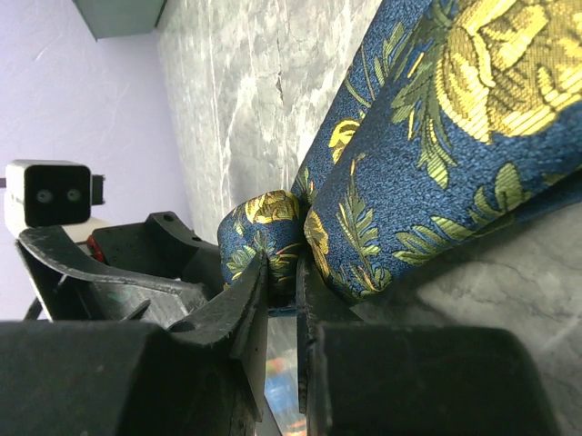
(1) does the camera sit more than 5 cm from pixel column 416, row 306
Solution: Yep.
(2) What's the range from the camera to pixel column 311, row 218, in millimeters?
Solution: Looks like 110 mm.
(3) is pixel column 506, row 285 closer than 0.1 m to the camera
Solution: Yep.
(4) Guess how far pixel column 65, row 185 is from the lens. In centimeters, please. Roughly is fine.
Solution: 24 cm from the camera.
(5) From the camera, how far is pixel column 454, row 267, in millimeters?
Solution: It's about 83 mm away.
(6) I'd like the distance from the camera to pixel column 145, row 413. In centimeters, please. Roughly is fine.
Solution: Looks like 4 cm.
